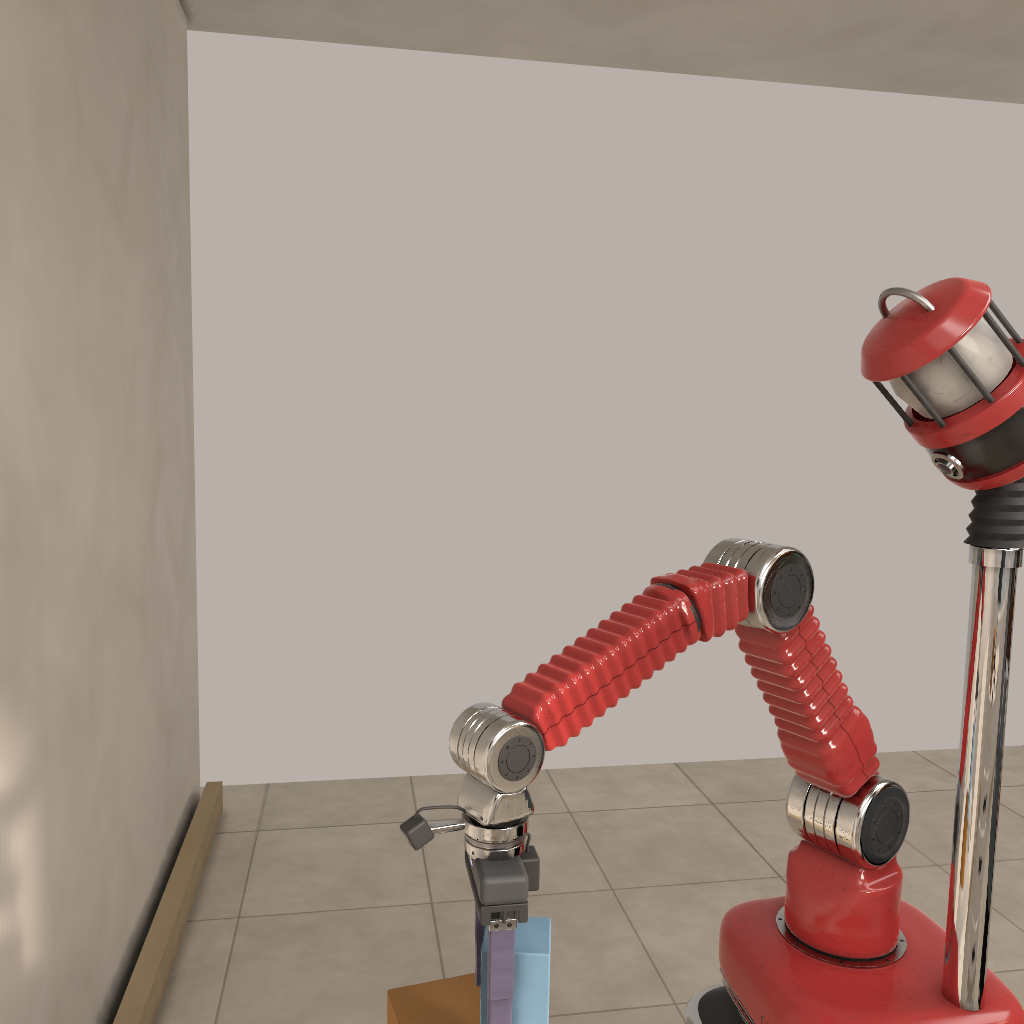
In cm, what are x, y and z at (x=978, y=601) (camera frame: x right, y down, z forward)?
(56.2, 10.8, 109.8)

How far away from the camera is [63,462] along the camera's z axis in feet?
6.260

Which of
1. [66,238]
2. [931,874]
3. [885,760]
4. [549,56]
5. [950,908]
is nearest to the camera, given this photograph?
[950,908]

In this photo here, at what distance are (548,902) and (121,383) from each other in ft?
6.703

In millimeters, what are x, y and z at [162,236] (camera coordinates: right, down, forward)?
(-1118, -881, 2915)

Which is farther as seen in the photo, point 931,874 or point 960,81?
point 960,81

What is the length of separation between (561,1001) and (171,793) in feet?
4.809

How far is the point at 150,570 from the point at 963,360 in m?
2.384

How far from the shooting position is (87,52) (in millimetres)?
2082

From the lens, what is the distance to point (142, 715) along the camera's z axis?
2.635 metres

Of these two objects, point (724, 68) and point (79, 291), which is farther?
point (724, 68)

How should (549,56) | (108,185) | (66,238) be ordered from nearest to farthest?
(66,238) < (108,185) < (549,56)

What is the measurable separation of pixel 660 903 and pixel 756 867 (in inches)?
17.87

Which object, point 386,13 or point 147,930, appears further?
point 386,13

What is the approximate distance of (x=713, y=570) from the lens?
1.075 metres

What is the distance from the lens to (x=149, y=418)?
107.35 inches

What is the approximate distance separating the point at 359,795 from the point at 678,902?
55.52 inches

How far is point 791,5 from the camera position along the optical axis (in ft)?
10.324

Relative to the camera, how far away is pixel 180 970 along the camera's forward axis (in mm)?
2552

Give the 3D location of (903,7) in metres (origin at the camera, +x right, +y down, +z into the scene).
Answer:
(1.352, -1.742, 3.146)

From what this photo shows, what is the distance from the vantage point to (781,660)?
111.9 cm

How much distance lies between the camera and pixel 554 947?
269.7cm

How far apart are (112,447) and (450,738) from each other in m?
1.707
